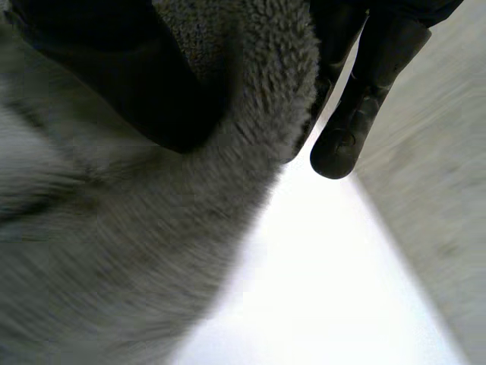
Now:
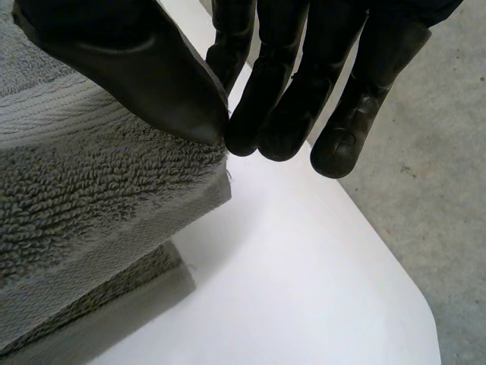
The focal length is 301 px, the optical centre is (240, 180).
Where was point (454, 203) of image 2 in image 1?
out of view
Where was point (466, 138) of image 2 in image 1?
out of view
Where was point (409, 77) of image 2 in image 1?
out of view
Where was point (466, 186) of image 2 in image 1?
out of view
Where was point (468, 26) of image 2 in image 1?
out of view
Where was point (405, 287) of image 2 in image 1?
out of view
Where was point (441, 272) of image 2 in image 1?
out of view
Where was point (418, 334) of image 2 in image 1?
out of view
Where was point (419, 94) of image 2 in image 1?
out of view
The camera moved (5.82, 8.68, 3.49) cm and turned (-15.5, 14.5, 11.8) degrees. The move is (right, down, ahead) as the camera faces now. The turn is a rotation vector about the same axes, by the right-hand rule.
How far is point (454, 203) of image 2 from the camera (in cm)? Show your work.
Same point in image 1: out of view, so can't triangulate
Depth ≈ 48.6 cm
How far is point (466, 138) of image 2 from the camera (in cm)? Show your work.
Same point in image 1: out of view, so can't triangulate
Depth ≈ 45.7 cm
